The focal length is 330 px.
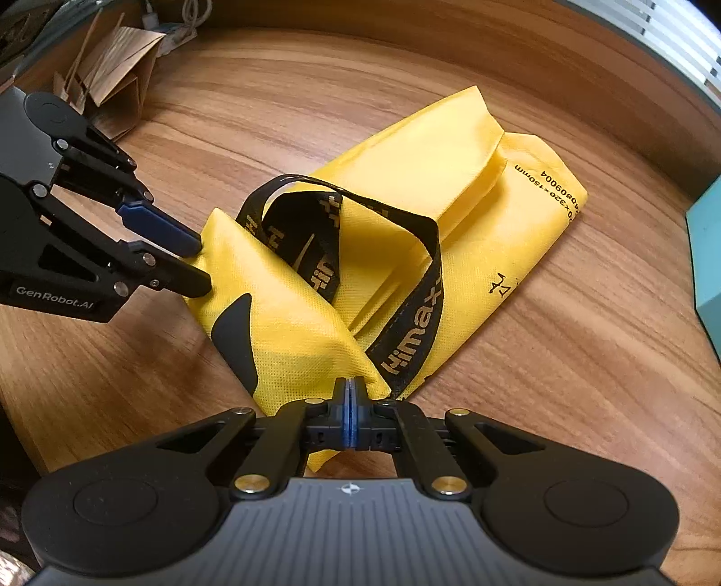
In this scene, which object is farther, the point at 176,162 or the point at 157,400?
the point at 176,162

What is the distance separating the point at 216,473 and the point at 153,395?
15.1 centimetres

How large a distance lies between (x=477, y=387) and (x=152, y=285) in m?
0.176

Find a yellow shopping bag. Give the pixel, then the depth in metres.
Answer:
(428, 180), 0.169 metres

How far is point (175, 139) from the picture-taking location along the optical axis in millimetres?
288

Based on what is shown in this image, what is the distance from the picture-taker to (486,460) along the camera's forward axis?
62 millimetres

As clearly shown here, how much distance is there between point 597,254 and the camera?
0.204 m

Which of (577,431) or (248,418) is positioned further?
(577,431)

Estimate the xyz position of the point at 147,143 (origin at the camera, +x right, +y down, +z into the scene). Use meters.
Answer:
(-0.222, -0.182, 0.293)

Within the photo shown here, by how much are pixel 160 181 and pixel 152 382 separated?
18.6 cm

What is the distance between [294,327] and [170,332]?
100 mm

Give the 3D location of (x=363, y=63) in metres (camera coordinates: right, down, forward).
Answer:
(0.020, -0.303, 0.339)

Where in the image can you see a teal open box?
(708, 252)

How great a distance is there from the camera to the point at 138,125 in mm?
318

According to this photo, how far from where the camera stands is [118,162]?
15.1 centimetres

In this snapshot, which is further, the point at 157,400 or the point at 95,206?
the point at 95,206

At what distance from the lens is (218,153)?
10.57 inches

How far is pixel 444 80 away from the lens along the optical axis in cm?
31.6

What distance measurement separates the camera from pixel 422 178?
170 millimetres
